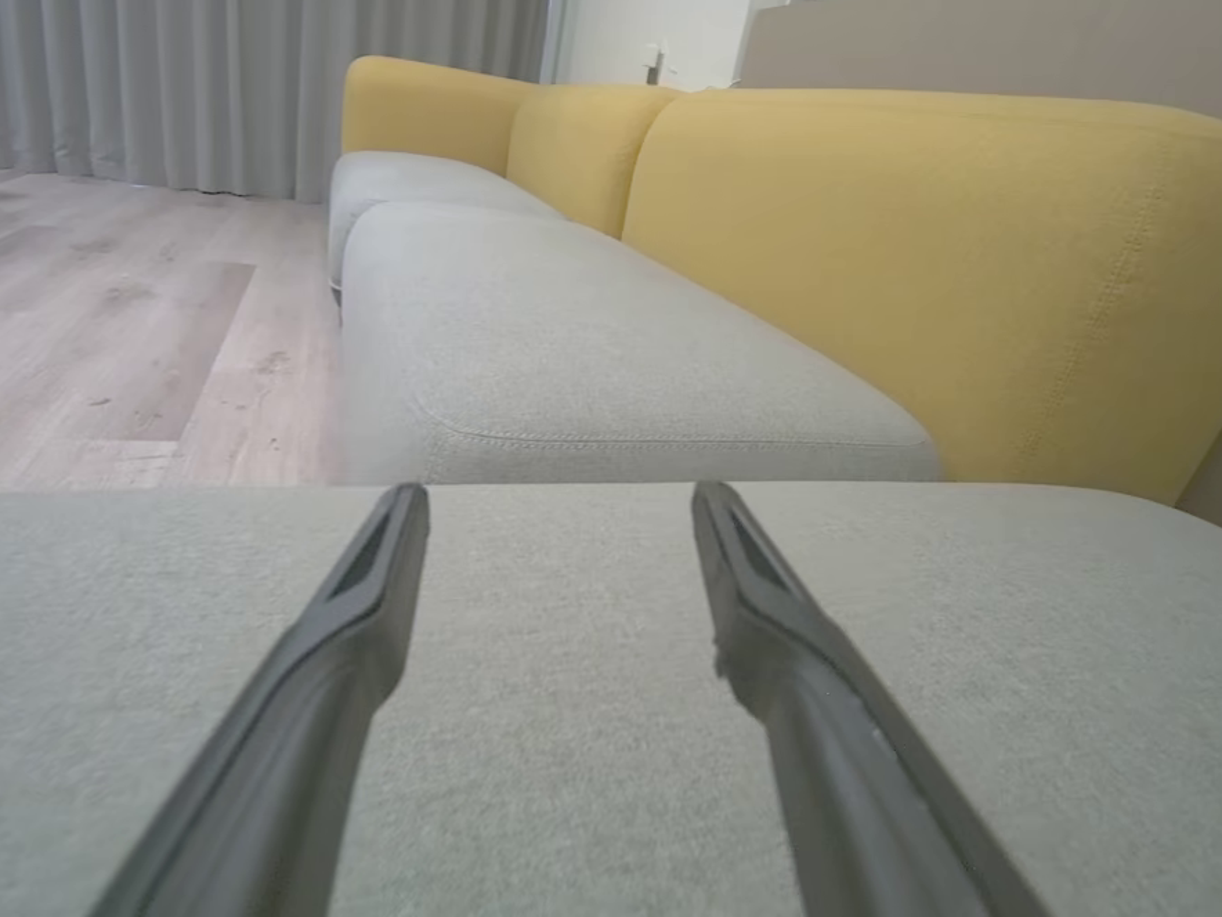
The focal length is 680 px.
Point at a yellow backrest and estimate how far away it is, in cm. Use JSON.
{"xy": [1031, 255], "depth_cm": 64.7}
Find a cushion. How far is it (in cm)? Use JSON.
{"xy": [546, 365], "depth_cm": 60.2}
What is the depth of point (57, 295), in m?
1.559
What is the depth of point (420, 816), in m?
0.178
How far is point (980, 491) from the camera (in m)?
0.491
